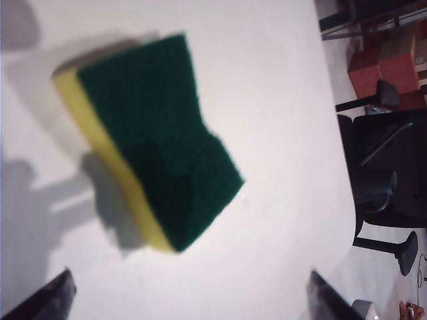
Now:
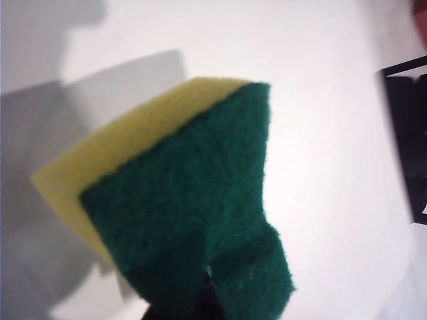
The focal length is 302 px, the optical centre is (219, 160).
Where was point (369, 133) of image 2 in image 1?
[323, 124]
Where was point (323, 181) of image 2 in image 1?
[291, 148]
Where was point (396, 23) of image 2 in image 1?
[337, 77]
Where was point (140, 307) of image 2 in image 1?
hidden
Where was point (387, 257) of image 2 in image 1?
[334, 228]
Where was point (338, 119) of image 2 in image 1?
[302, 105]
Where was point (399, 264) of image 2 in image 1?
[343, 238]
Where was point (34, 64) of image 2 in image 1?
out of view
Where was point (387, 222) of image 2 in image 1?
[334, 199]
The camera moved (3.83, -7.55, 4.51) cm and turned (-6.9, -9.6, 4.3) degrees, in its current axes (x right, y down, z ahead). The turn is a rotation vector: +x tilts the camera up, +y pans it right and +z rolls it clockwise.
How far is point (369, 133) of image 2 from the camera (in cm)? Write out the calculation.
Match in image 1: (323, 124)
Lens distortion: small
With the camera's turn undone = (323, 124) rotated by (6.9, 9.6, -4.3) degrees = (382, 71)
Parallax in y = 71 - 133 = -62 px
Pixels from centre = 71 - 160 = -89 px
Depth = (focal length × move down - pixels from centre × move ahead) / parallax = (302 × (-7.55) - (-89) × 4.51) / (-62) = (-2280.1 - (-401.39)) / (-62) = -1878.71 / (-62) = 30.3 cm
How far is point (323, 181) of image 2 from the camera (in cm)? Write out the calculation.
Match in image 1: (291, 148)
Lens distortion: small
With the camera's turn undone = (291, 148) rotated by (6.9, 9.6, -4.3) degrees = (346, 102)
Parallax in y = 102 - 181 = -79 px
Pixels from centre = 102 - 160 = -58 px
Depth = (focal length × move down - pixels from centre × move ahead) / parallax = (302 × (-7.55) - (-58) × 4.51) / (-79) = (-2280.1 - (-261.58)) / (-79) = -2018.52 / (-79) = 25.6 cm
